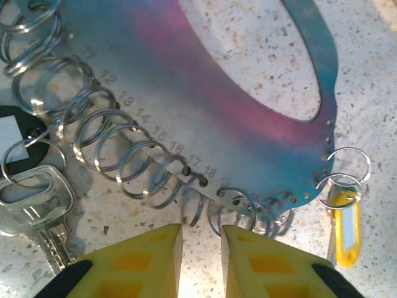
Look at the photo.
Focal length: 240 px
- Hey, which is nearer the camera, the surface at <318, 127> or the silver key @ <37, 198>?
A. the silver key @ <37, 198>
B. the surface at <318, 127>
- A
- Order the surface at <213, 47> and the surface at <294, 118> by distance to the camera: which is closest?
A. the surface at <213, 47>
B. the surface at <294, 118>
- A
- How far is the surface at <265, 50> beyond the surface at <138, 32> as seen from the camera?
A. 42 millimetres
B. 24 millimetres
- B
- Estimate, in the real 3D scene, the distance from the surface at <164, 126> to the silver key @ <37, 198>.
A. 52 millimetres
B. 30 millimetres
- A
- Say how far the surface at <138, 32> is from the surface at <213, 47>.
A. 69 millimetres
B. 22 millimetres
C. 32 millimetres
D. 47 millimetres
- C
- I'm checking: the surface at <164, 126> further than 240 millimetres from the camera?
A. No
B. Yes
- A
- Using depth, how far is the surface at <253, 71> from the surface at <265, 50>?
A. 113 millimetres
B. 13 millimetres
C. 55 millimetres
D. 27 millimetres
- B
